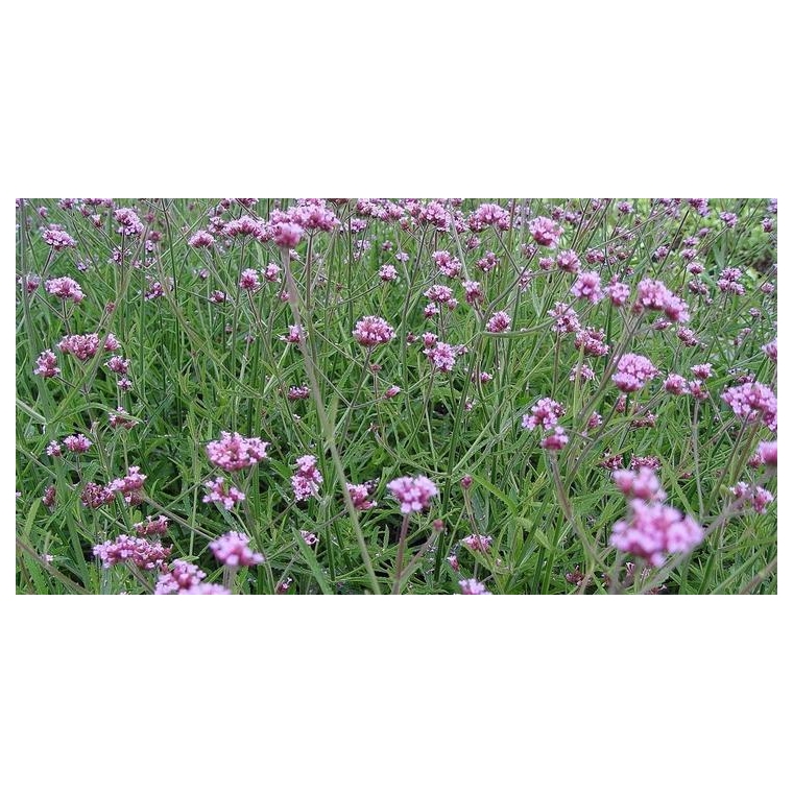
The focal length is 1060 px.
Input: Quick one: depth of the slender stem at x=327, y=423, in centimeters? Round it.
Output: 70
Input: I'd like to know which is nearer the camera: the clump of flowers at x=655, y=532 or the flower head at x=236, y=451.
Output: clump of flowers
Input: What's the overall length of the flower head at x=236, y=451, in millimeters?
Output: 41
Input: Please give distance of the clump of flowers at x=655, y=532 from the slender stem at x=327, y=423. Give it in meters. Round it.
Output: 0.23
